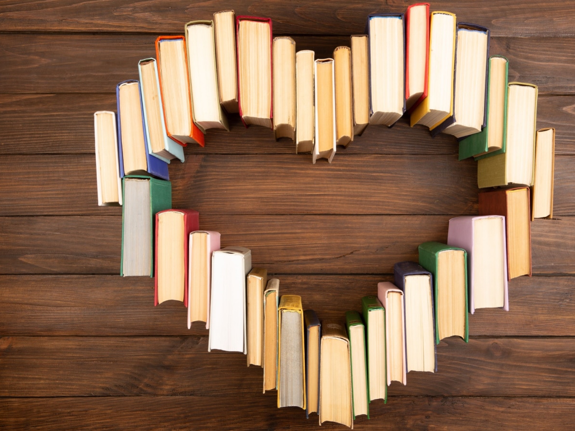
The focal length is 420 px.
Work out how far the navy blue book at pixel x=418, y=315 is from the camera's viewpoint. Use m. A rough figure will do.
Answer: 0.79m.
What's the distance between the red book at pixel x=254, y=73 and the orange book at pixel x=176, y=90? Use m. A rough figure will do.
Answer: 0.14m.
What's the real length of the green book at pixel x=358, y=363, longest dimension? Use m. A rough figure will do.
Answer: 0.19m.
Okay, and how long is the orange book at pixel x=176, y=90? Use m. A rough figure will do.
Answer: 0.20m.
